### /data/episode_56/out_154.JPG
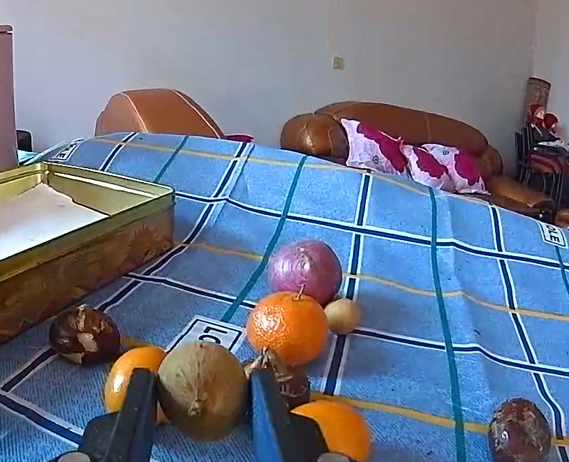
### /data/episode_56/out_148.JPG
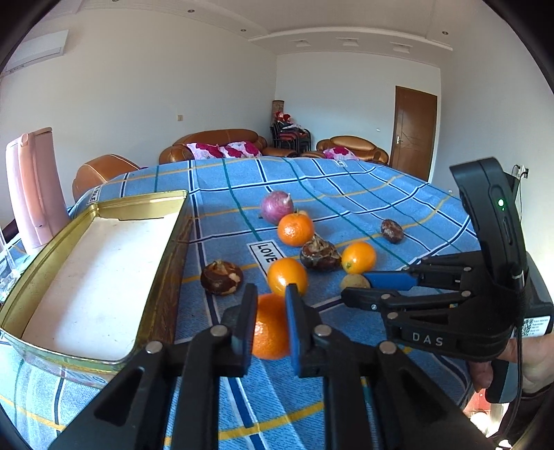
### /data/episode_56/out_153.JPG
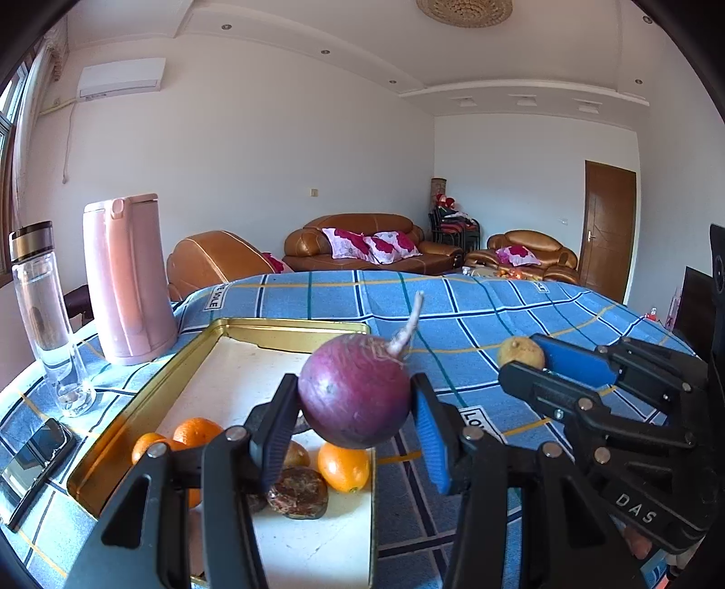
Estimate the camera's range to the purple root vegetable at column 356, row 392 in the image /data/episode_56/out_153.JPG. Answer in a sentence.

It's roughly 3.7 inches from the lens.

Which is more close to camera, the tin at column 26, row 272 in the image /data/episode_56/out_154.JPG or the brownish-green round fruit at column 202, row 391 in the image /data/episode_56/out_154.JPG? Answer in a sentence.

I'd say the brownish-green round fruit.

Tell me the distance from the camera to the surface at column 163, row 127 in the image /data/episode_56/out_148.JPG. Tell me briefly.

87.4 inches.

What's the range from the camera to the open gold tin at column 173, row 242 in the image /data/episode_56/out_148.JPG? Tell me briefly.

About 7.4 inches.

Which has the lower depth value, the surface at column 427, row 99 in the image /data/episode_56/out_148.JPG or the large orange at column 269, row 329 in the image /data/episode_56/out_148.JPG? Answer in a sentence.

The large orange at column 269, row 329 in the image /data/episode_56/out_148.JPG is in front.

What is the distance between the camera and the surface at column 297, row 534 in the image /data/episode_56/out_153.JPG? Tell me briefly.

Looks like 4.9 inches.

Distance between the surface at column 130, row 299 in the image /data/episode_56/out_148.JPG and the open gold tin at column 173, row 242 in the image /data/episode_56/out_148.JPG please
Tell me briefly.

Straight line: 2.9 inches.

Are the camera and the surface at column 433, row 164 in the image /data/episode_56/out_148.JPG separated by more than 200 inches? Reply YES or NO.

NO

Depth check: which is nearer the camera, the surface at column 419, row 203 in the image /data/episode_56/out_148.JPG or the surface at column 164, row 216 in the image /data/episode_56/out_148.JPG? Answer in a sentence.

It's the surface at column 164, row 216 in the image /data/episode_56/out_148.JPG.

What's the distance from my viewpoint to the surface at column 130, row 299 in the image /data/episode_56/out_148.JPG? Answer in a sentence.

It's roughly 6.5 inches from the lens.

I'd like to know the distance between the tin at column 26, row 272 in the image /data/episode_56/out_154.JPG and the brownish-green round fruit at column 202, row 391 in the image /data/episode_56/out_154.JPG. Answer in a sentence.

It comes to 6.8 inches.

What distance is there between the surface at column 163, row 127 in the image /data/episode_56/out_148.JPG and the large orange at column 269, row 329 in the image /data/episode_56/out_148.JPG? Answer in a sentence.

I get 114.7 inches.

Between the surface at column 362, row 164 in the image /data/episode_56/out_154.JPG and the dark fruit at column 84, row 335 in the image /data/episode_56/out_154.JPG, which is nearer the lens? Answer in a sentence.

The dark fruit at column 84, row 335 in the image /data/episode_56/out_154.JPG is closest.

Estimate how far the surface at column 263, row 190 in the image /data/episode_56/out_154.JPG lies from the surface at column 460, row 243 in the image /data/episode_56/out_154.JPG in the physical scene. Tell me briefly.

8.4 inches

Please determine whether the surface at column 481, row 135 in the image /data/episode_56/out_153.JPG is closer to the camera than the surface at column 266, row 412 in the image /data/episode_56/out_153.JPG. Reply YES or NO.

NO

